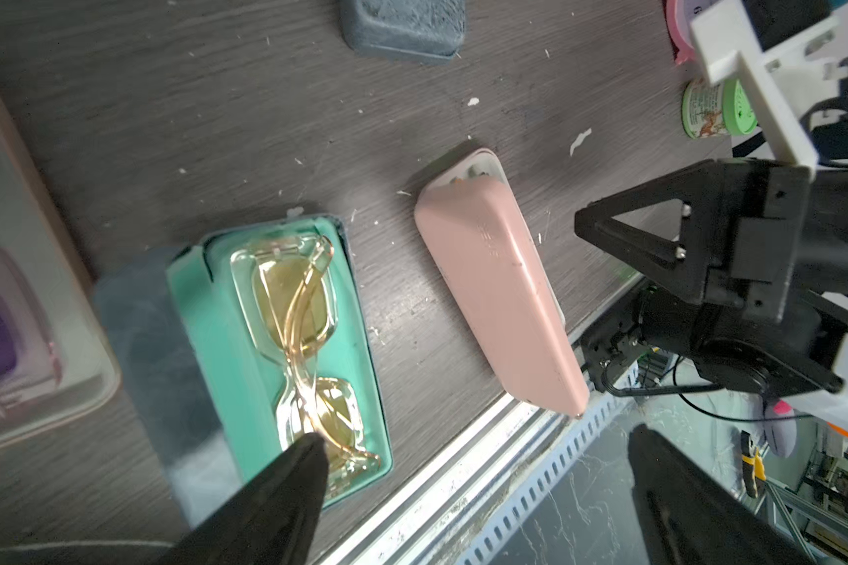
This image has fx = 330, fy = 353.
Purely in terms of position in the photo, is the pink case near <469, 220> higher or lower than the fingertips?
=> higher
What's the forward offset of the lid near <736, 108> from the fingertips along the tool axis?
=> around 30.5 centimeters
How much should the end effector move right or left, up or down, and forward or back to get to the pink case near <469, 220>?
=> left 0.1 centimeters, up 2.9 centimeters, forward 10.2 centimeters
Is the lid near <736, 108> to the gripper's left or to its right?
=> right
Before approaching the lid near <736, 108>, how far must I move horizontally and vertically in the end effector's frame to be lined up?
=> right 26.9 centimeters, up 6.8 centimeters
